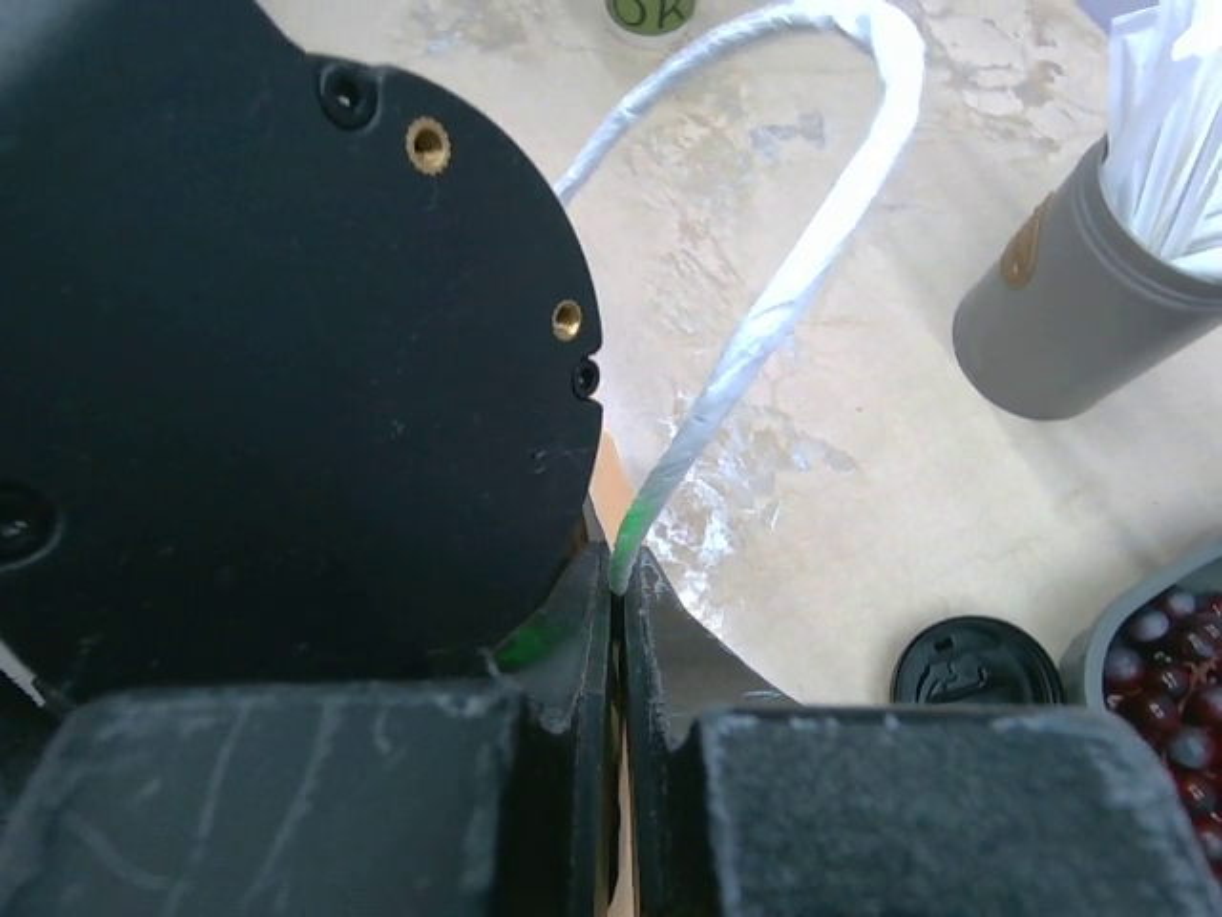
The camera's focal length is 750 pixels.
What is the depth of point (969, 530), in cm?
44.5
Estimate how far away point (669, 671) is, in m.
0.084
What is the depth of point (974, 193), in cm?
51.6
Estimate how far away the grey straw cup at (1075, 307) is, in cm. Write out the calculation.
Physical span ≈ 10.0 cm
Opposite edges: (1016, 235), (1132, 378)
Span in pixels = √((1132 - 1016)² + (378 - 235)²) = 184 px
Depth = focal length × physical span / span in pixels = 750 × 10.0 / 184 = 40.8 cm
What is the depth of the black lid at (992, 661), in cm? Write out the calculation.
Physical span ≈ 7.9 cm
Opposite edges: (900, 661), (1051, 661)
Span in pixels = 1051 - 900 = 151 px
Depth = focal length × physical span / span in pixels = 750 × 7.9 / 151 = 39.2 cm
